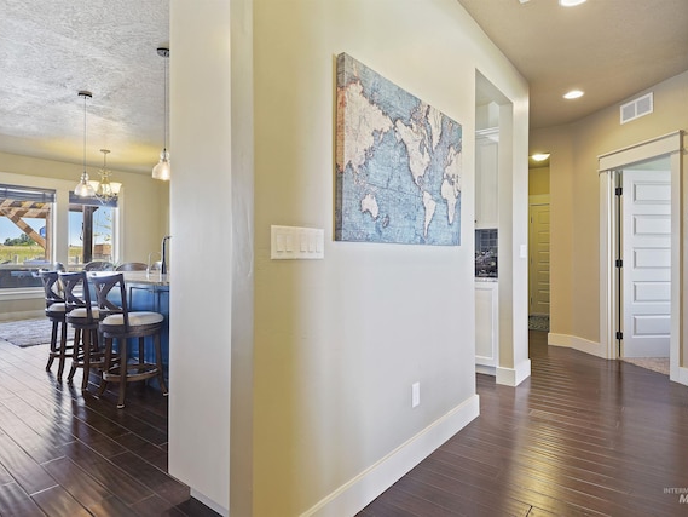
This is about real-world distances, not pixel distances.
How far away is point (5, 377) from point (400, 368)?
374cm

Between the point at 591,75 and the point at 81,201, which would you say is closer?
the point at 591,75

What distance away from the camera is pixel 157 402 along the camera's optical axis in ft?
9.99

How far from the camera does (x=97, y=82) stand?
3.90 meters

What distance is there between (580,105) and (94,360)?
5851 millimetres

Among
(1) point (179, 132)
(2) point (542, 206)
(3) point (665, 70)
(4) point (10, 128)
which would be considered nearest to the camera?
(1) point (179, 132)

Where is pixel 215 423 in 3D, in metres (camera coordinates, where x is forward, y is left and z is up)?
(1.67, 0.53, -0.68)

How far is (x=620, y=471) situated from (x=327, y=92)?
240 centimetres

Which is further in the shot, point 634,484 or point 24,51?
point 24,51

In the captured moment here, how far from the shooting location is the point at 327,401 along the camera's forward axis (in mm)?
1662

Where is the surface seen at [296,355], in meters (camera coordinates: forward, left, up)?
(1.54, 0.18, -0.37)

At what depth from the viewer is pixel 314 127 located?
5.33ft

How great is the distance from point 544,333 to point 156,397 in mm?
5504

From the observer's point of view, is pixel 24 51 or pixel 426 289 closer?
pixel 426 289

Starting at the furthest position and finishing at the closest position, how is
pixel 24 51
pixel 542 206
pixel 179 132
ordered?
pixel 542 206 → pixel 24 51 → pixel 179 132

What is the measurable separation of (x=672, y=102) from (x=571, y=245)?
75.6 inches

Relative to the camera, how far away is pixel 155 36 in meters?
3.09

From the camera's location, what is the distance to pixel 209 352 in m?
1.69

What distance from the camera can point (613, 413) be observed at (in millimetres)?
2964

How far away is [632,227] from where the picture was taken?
4751mm

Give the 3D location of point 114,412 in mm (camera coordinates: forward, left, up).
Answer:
(2846, 1637, -1093)

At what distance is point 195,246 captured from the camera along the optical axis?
1748 millimetres

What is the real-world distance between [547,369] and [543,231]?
13.0 ft
